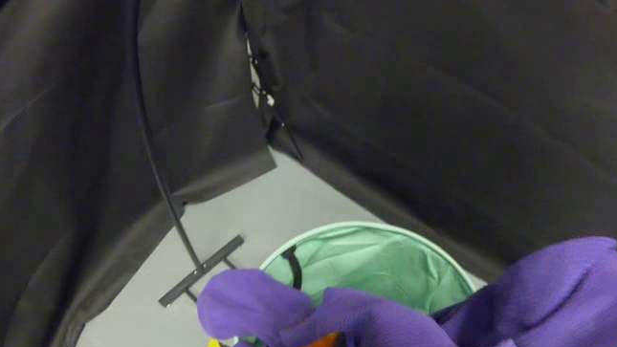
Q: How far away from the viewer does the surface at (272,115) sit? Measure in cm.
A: 103.5 centimetres.
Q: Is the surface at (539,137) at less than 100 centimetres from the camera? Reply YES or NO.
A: YES.
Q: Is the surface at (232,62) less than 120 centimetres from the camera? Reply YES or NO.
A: YES.
